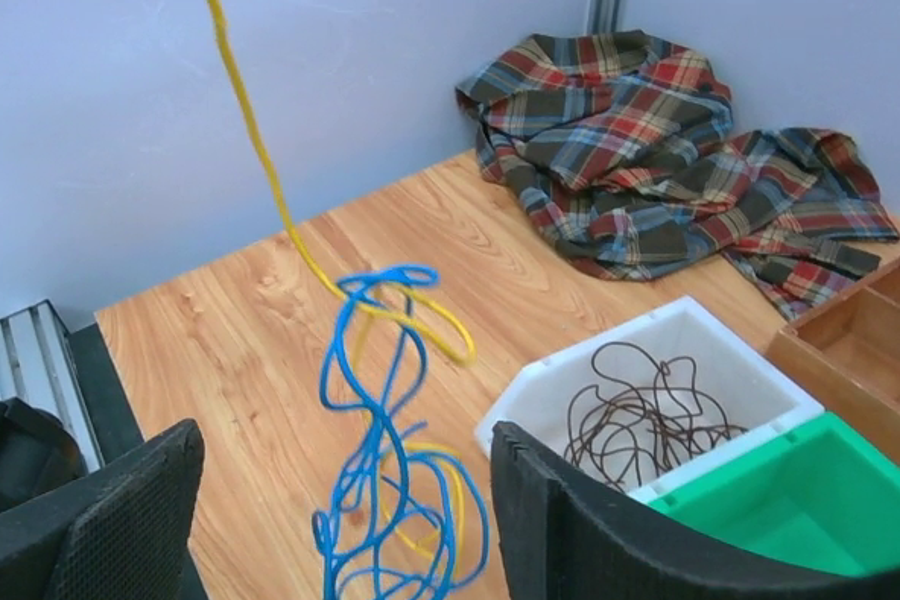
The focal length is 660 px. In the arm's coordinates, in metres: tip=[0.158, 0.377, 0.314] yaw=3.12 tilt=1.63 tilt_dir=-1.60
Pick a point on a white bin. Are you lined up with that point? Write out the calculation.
White bin: pixel (766, 404)
Where the gripper would land if lowered vertically: below the picture
Gap right in the picture: about 0.239 m
Gap up in the picture: about 0.183 m
Picture right, in the arm's axes = (cos(yaw), sin(yaw)) = (cos(3.12), sin(3.12)) = (-1.000, 0.022)
Picture up, in the arm's axes = (-sin(yaw), cos(yaw)) = (-0.022, -1.000)
Move = gap right * picture right + gap up * picture up = 0.239 * (-1.000, 0.022) + 0.183 * (-0.022, -1.000) = (-0.243, -0.178) m
Target = tip + move = (0.158, 0.377) + (-0.243, -0.178) = (-0.085, 0.199) m
Distance to move = sqrt((-0.243)^2 + (-0.178)^2) = 0.301 m
Lined up (within 0.02 m)? 0.301 >= 0.02, so no
